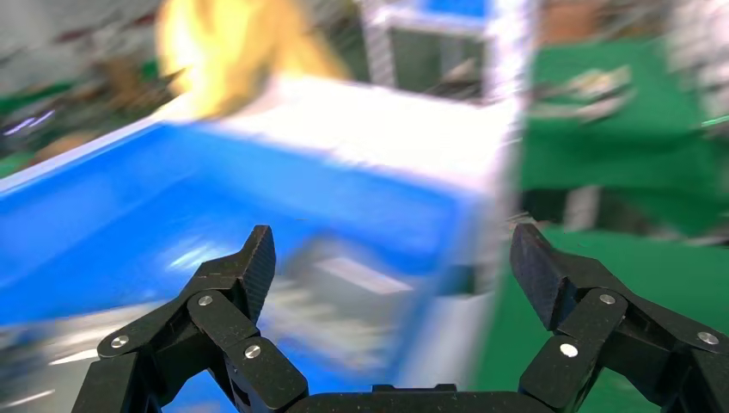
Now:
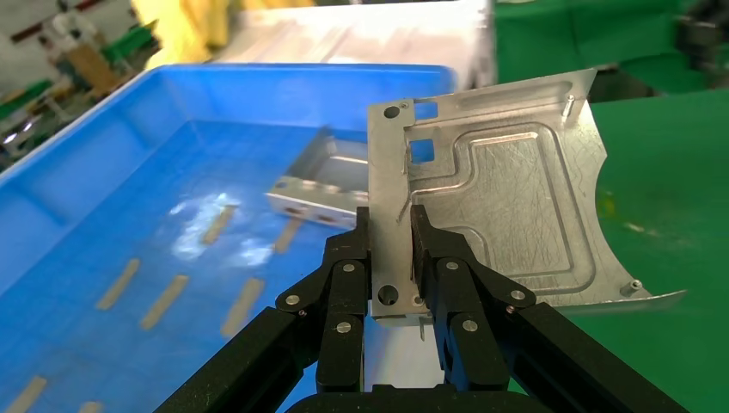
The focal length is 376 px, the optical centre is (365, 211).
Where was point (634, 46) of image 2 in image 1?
[644, 177]
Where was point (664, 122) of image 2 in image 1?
[678, 272]
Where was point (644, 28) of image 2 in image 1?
[655, 164]
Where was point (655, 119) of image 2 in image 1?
[669, 266]
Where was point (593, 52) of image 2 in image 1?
[605, 174]
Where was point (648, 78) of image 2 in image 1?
[654, 209]
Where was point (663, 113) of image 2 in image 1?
[677, 261]
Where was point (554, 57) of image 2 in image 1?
[568, 170]
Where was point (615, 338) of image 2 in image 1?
out of view
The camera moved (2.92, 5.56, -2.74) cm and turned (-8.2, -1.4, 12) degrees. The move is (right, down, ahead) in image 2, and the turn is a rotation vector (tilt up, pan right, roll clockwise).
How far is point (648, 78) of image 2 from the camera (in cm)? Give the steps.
Same point in image 1: (654, 209)
Lens distortion: small
Without the rotation = (654, 209) rotated by (8.2, 1.4, -12) degrees = (663, 91)
Parallax in x = 663 - 648 = 15 px
Pixels from centre = 663 - 365 = 298 px
Depth = (focal length * move right - pixels from centre * move ahead) / parallax = (376 * 2.92 - 298 * (-2.74)) / 15 = (1097.92 - (-816.52)) / 15 = 1914.44 / 15 = 127.6 cm
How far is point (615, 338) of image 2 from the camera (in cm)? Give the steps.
Same point in image 1: out of view, so can't triangulate
Estimated depth: about 44.3 cm
